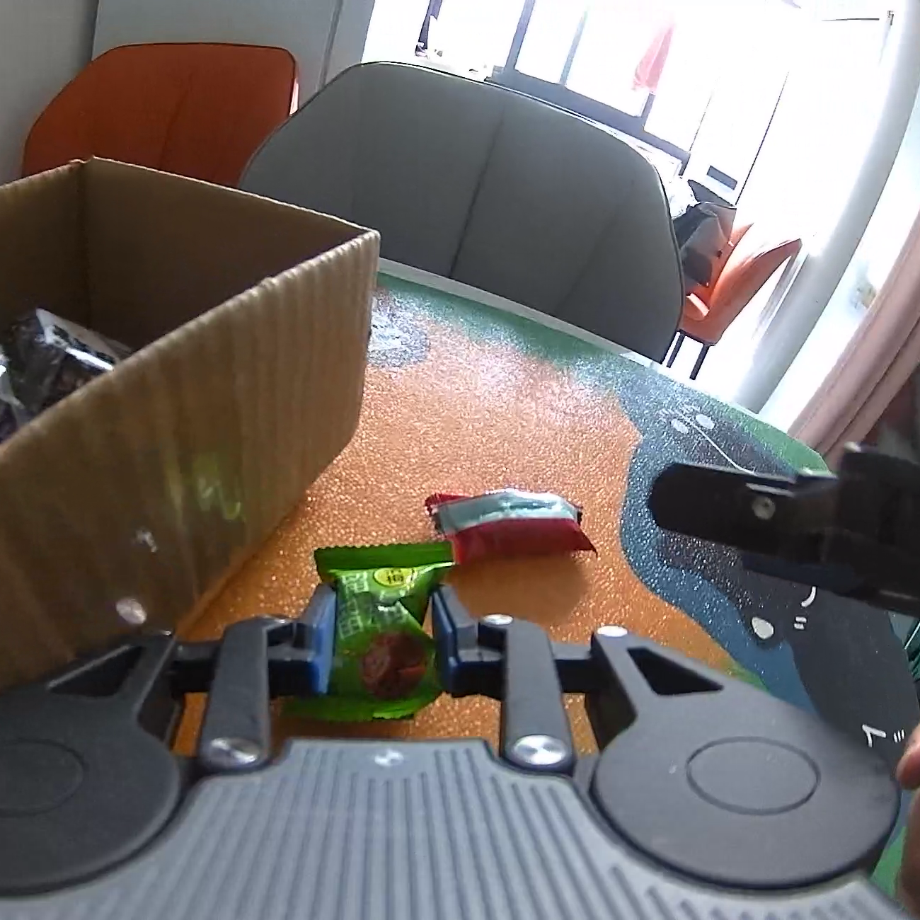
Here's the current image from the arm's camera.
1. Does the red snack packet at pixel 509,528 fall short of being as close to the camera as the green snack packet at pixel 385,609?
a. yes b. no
a. yes
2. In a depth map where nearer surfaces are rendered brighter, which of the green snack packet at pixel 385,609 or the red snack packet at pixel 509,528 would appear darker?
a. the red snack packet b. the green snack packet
a. the red snack packet
